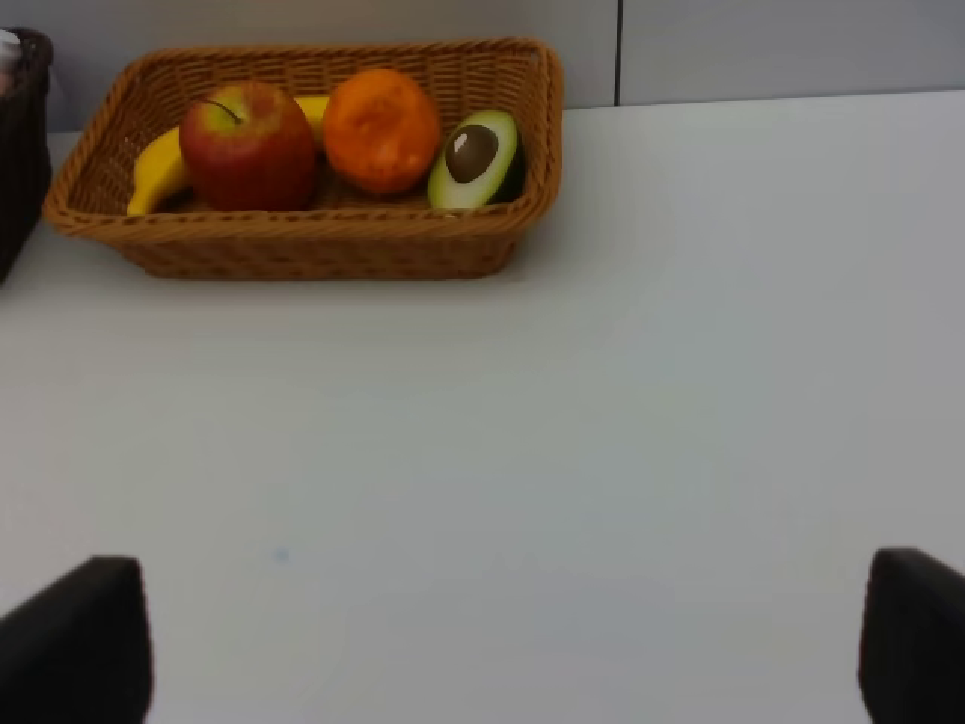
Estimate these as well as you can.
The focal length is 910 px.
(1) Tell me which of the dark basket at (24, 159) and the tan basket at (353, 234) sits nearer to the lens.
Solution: the tan basket
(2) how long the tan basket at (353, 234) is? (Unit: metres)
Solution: around 0.291 m
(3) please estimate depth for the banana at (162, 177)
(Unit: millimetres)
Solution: around 558 mm
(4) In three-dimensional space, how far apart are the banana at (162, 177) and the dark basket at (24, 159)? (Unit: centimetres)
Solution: around 9.3 cm
